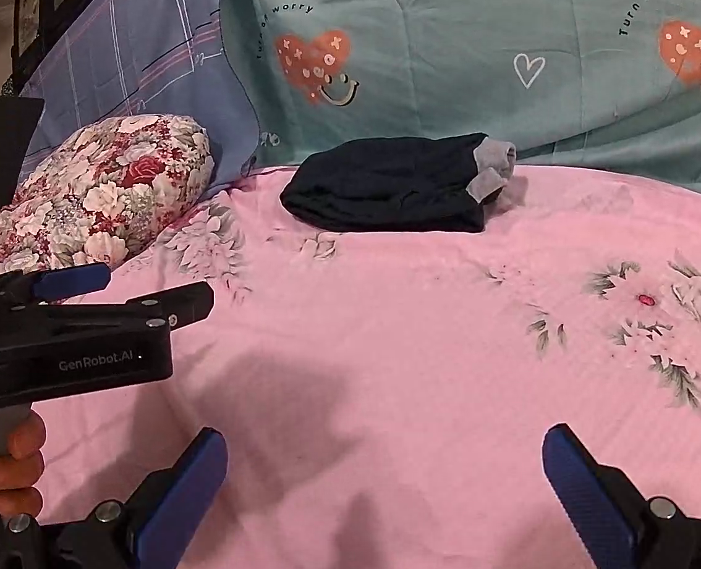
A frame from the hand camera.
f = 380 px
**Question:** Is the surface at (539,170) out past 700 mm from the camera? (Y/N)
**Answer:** N.

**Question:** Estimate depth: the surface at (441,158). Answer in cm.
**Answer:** It's roughly 38.7 cm from the lens.

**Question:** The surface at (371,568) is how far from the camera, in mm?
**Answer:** It's roughly 132 mm from the lens.

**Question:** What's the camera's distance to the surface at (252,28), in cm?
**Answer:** Close to 56.2 cm.

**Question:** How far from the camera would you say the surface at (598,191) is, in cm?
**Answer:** Its depth is about 37.9 cm.

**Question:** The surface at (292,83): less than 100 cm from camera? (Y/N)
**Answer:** Y.

